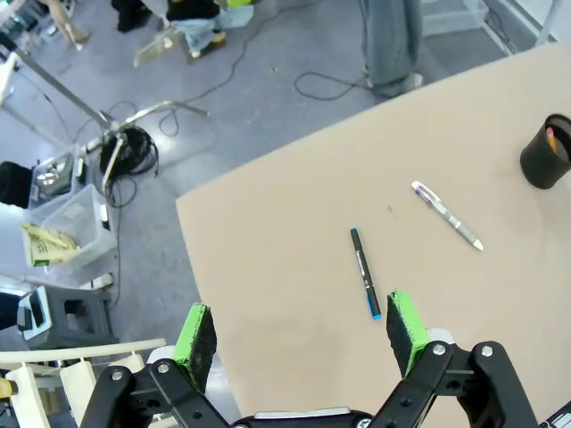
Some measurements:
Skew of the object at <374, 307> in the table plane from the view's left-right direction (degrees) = 78 deg
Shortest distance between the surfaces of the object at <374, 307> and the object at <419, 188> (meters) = 0.11 m
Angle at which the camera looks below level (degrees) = 68 deg
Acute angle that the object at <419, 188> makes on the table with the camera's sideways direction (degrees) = 48 deg
